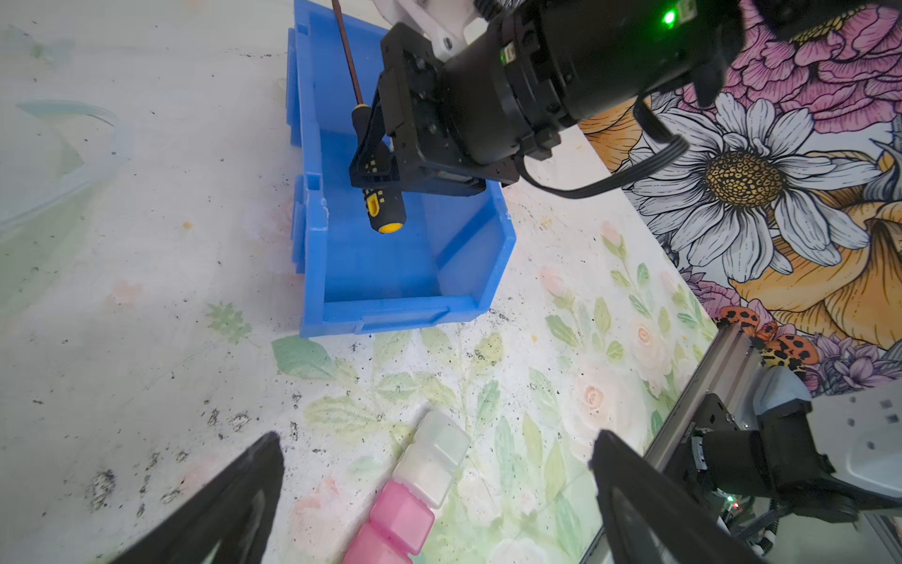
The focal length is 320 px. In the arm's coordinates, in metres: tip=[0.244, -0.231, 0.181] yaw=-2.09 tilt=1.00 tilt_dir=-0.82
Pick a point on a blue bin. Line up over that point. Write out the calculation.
Blue bin: at (421, 277)
Where the gripper would land: (347, 448)
Error right in the picture ≈ 0.053 m
Error up in the picture ≈ 0.143 m
Picture right, in the arm's axes = (cos(yaw), sin(yaw)) = (cos(-2.09), sin(-2.09)) = (-0.496, -0.868)
Picture up, in the arm's axes = (-sin(yaw), cos(yaw)) = (0.868, -0.496)
Move = error right × picture right + error up × picture up = 0.053 × (-0.496, -0.868) + 0.143 × (0.868, -0.496) = (0.098, -0.117) m
Target = tip + move = (0.244, -0.231) + (0.098, -0.117) = (0.342, -0.348) m
Distance to move = √(0.098² + (-0.117)²) = 0.153 m
Already lined up (within 0.02 m)? 0.153 ≥ 0.02, so no
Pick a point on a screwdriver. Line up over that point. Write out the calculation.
Screwdriver: at (383, 200)
Where the gripper would land: (347, 448)
Error right in the picture ≈ -0.010 m (measured parallel to the ground, though from here the point appears right of the landing spot)
Error up in the picture ≈ 0.146 m
Picture right, in the arm's axes = (cos(yaw), sin(yaw)) = (cos(-2.09), sin(-2.09)) = (-0.496, -0.868)
Picture up, in the arm's axes = (-sin(yaw), cos(yaw)) = (0.868, -0.496)
Move = error right × picture right + error up × picture up = -0.010 × (-0.496, -0.868) + 0.146 × (0.868, -0.496) = (0.132, -0.064) m
Target = tip + move = (0.244, -0.231) + (0.132, -0.064) = (0.376, -0.295) m
Distance to move = √(0.132² + (-0.064)²) = 0.147 m
Already lined up (within 0.02 m)? 0.147 ≥ 0.02, so no
